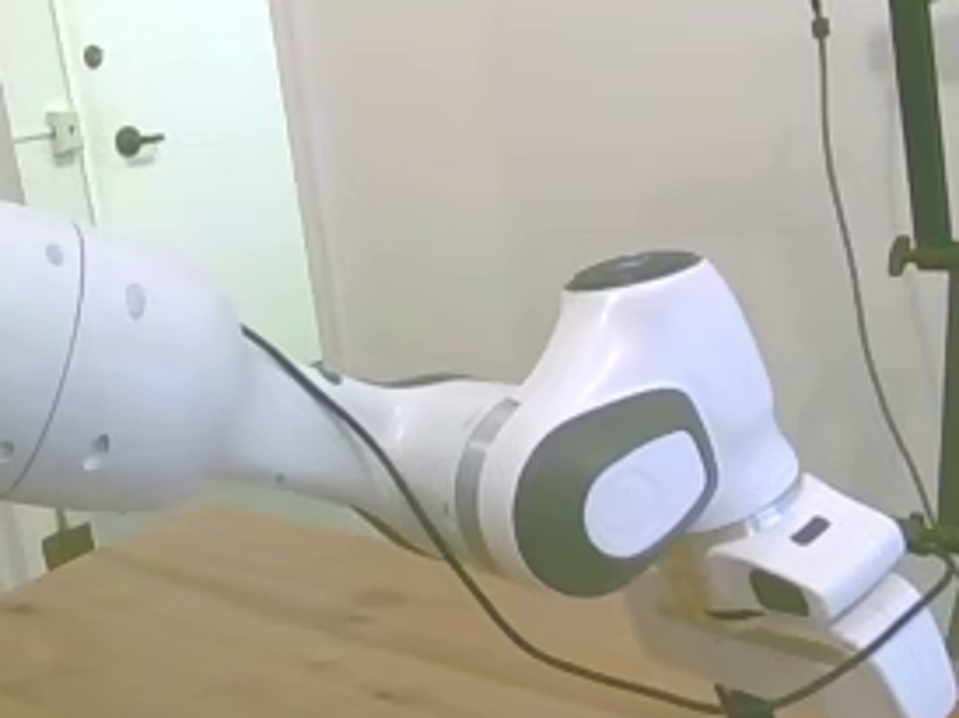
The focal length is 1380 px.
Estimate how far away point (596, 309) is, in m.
0.64
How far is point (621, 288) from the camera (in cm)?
63.7
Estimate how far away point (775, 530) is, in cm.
66.6
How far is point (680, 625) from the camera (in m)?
0.76
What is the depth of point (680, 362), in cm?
63.7
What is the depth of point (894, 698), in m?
0.64
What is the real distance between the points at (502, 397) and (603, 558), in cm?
9.6
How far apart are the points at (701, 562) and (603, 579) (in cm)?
8.8
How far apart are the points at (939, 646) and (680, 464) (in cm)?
15.9
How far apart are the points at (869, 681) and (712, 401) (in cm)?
15.3
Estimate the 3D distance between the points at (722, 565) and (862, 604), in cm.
6.6
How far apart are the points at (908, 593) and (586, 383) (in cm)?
18.6
